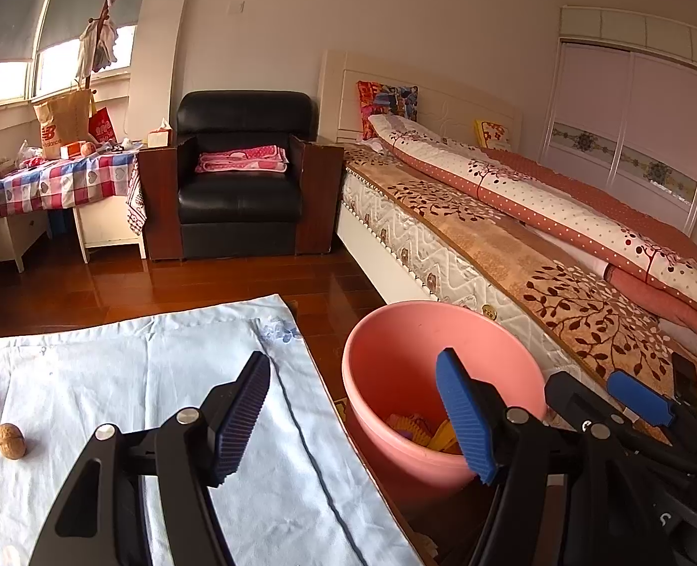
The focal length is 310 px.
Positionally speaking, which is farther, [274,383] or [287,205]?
[287,205]

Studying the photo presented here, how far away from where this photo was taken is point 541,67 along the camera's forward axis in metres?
1.974

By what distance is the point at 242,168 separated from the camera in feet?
4.485

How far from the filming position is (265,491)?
0.638 ft

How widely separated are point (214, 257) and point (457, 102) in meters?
1.920

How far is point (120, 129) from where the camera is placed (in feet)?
4.514

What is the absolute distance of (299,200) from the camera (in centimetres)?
133.5

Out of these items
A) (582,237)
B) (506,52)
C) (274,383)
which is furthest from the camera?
(506,52)

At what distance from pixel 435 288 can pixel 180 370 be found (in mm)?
679

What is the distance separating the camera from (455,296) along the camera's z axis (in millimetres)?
744

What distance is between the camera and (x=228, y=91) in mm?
1460

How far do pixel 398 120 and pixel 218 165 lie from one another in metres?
1.003

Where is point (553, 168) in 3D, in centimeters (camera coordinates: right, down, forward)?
(206.4, -114.6, 245.2)

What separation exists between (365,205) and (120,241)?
1188 mm

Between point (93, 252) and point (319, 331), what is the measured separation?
133.9 centimetres

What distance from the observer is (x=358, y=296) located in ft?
4.269

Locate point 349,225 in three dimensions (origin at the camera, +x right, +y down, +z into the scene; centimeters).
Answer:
(0.4, -25.4, 136.3)

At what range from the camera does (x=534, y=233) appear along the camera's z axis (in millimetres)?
766

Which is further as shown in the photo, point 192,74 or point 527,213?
point 192,74

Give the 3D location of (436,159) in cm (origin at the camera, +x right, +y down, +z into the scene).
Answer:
(35.3, -49.6, 114.1)

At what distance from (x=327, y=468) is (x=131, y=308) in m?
1.168

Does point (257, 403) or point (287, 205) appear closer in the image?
point (257, 403)

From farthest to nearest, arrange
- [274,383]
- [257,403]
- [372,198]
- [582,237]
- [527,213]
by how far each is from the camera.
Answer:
[372,198] → [527,213] → [582,237] → [274,383] → [257,403]
